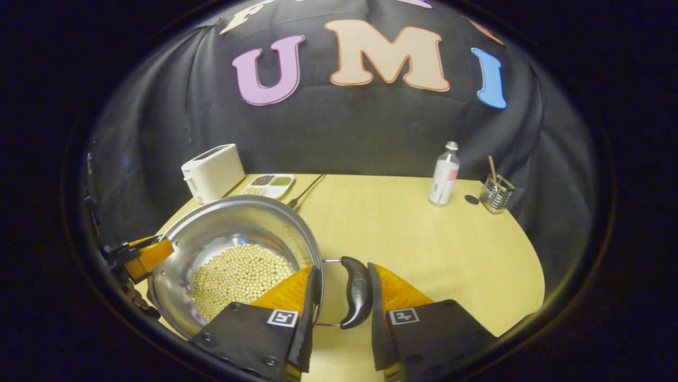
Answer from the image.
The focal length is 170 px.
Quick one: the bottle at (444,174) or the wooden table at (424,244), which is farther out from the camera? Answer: bottle
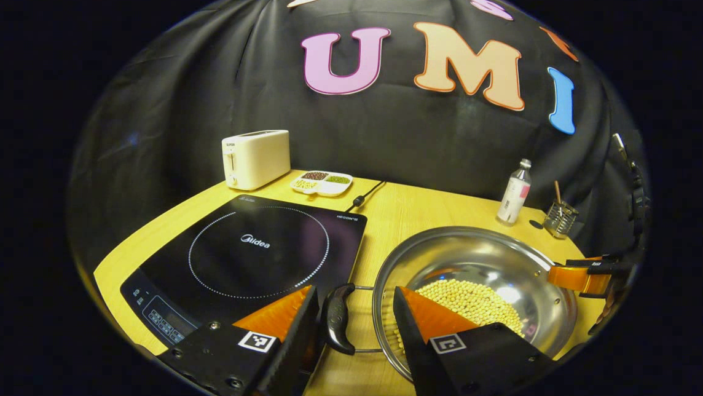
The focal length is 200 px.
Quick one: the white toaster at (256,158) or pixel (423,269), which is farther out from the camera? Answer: white toaster at (256,158)
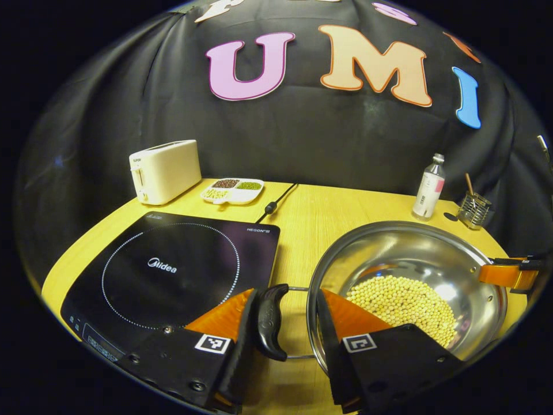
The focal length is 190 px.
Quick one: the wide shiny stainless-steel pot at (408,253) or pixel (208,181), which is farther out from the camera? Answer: pixel (208,181)
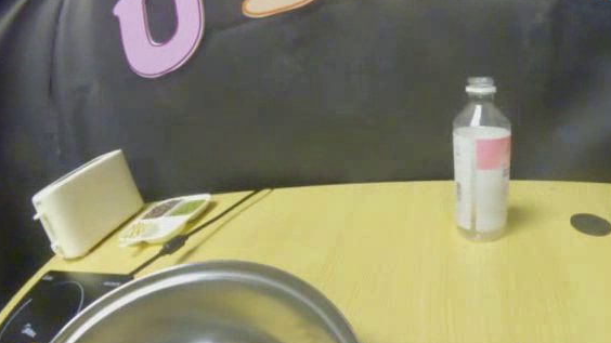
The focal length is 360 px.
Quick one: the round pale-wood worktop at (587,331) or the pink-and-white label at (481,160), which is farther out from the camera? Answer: pink-and-white label
